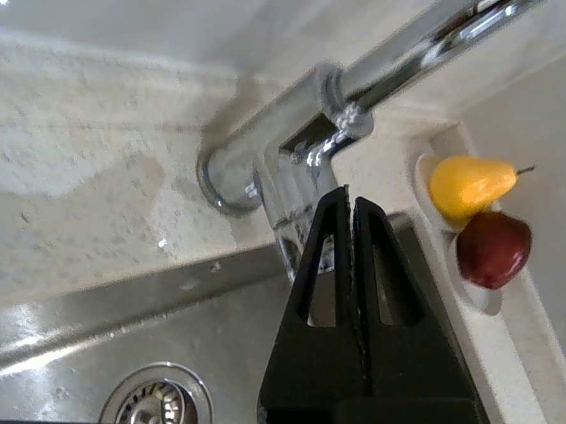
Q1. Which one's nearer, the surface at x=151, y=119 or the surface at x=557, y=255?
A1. the surface at x=151, y=119

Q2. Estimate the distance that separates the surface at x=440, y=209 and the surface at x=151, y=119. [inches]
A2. 13.7in

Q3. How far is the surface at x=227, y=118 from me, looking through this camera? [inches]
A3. 11.7in

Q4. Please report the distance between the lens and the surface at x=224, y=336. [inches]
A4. 18.5in

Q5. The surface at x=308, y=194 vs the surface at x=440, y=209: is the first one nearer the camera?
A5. yes

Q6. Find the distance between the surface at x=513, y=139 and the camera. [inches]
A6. 19.4in

